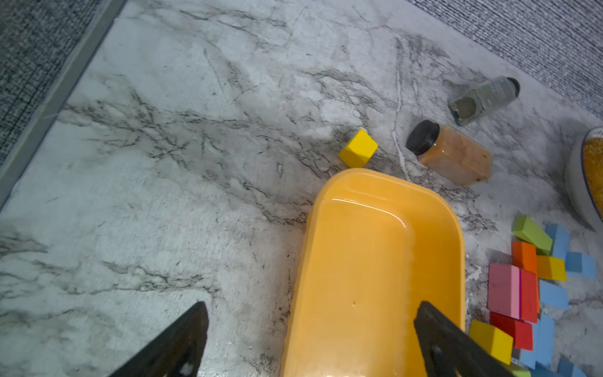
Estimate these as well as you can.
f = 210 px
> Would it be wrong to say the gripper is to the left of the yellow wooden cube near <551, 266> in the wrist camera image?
No
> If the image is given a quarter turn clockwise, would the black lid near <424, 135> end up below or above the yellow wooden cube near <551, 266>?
Above
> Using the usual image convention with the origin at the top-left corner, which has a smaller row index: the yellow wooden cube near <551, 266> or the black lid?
The black lid
